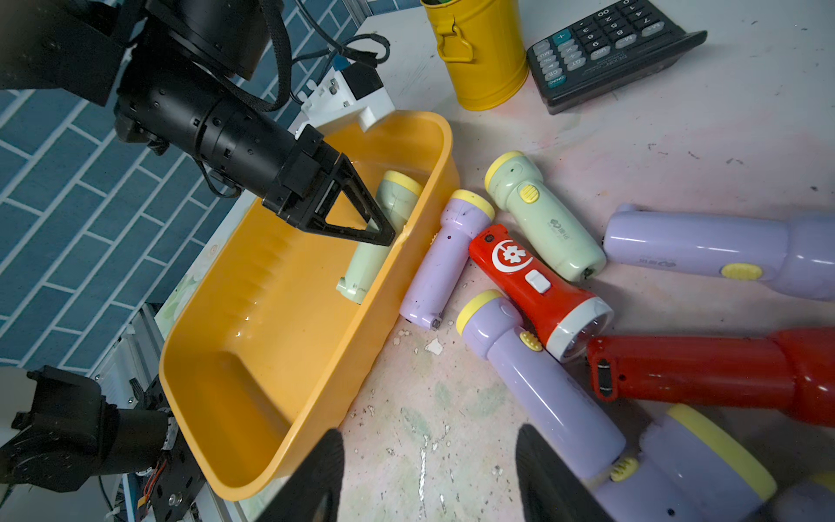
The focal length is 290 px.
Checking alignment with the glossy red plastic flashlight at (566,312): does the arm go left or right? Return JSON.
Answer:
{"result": "right"}
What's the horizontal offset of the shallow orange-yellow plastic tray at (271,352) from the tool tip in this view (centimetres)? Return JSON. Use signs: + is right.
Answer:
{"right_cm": -18.5}
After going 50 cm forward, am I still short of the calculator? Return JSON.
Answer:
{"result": false}
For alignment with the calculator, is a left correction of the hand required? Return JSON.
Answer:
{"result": false}
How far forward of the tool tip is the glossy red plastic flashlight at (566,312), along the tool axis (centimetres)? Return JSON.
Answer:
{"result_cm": 9.8}
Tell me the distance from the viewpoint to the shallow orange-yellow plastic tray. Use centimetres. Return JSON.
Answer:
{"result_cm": 35.7}
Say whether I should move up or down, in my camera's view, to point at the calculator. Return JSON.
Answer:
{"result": "up"}
